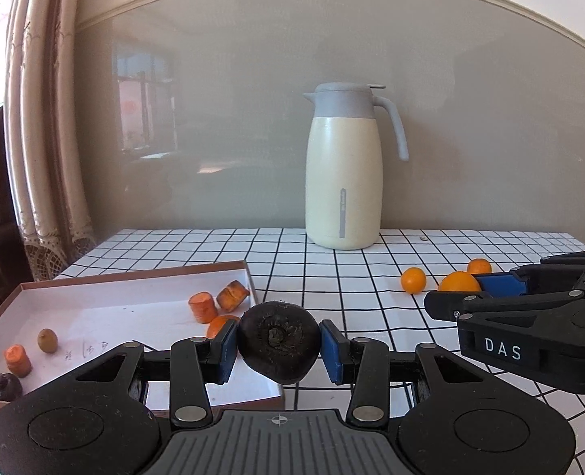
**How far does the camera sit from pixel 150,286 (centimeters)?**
33.9 cm from the camera.

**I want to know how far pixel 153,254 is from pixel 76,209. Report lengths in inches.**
Looks like 10.8 in.

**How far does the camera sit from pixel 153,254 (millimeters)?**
It's about 496 mm away.

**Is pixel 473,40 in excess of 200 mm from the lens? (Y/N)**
Y.

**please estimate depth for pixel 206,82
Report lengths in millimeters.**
538 mm or so.

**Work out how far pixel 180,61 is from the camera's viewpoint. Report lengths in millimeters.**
About 523 mm.

